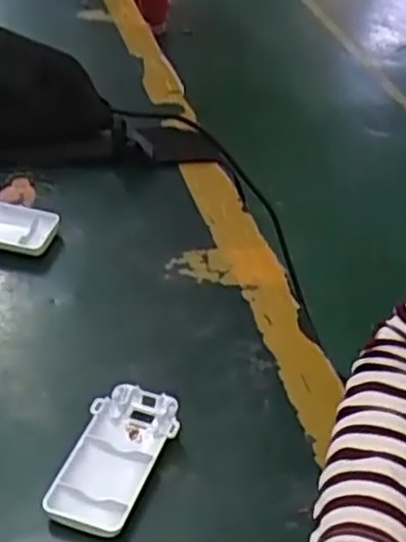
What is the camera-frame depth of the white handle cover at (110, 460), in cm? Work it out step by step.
Edges: (150, 391), (78, 531)
True span parallel to the image plane ≈ 9.0 cm
Span in the image = √((150 − 78)² + (531 − 391)²) = 157 px
Focal length ≈ 720 px
Depth = focal length × true span ÷ span in the image = 720 × 9.0 ÷ 157 = 41.3 cm
